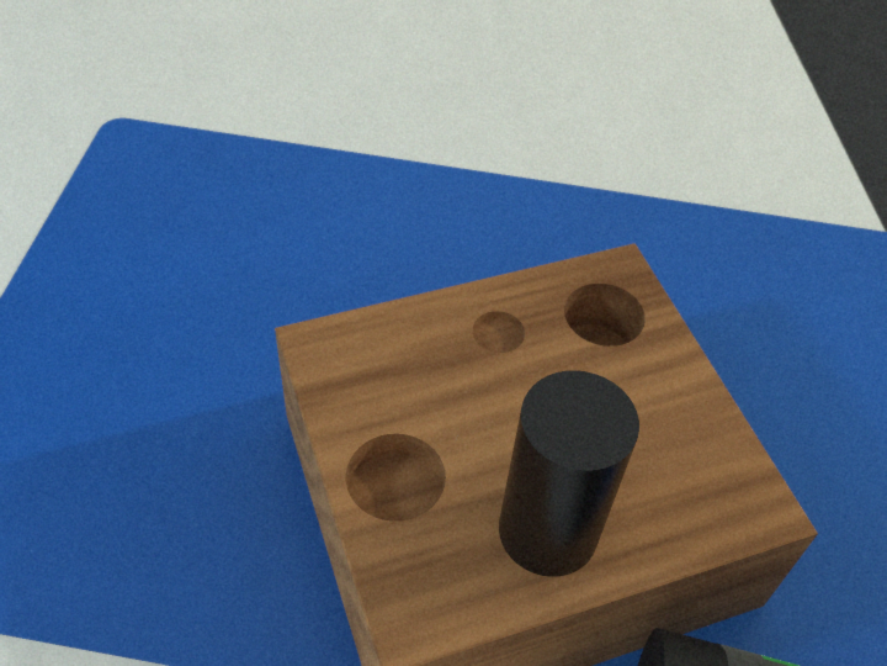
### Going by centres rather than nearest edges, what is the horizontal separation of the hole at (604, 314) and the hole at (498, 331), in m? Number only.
0.034

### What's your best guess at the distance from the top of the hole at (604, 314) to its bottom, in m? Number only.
0.021

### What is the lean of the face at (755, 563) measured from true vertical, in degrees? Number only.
0

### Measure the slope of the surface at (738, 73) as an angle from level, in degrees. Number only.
0

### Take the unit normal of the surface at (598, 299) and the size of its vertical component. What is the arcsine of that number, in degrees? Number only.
0

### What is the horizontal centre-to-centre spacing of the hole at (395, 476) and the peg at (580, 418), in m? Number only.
0.043

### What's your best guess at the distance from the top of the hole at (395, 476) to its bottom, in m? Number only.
0.010

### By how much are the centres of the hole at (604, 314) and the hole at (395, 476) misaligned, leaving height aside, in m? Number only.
0.085

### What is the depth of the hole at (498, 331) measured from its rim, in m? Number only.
0.004

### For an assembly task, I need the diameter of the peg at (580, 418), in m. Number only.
0.026

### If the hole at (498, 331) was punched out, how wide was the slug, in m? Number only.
0.016

